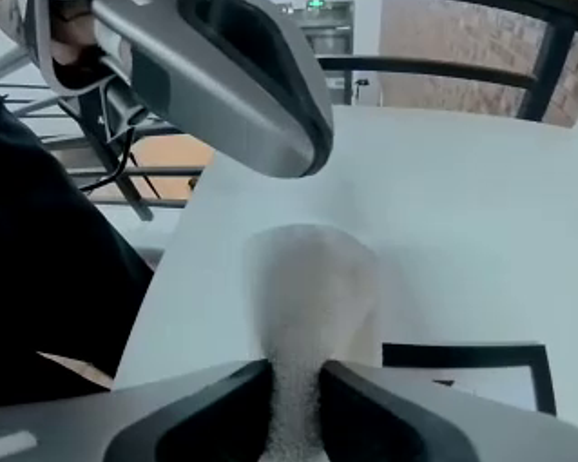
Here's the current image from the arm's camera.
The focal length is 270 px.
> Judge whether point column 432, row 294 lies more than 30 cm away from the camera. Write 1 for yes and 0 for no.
0
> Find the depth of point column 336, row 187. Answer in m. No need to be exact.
Its depth is about 0.27 m.
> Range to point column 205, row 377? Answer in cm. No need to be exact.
It's 9 cm away.
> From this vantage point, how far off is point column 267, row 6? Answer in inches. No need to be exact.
Point column 267, row 6 sits about 5 in away.
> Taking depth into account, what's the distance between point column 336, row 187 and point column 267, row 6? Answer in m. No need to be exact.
My estimate is 0.17 m.
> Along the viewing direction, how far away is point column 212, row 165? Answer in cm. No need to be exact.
That's 31 cm.
